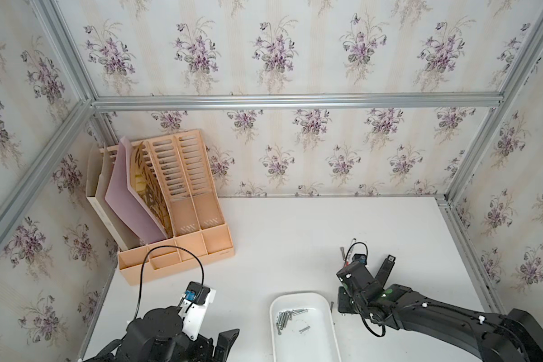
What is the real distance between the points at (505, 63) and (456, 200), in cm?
49.6
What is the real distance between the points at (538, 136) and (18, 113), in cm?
127.4
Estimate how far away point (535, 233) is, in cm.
90.0
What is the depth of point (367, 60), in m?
0.915
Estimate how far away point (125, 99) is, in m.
0.962
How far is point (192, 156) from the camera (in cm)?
109.9
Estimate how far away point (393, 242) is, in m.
1.108
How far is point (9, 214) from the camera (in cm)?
65.8
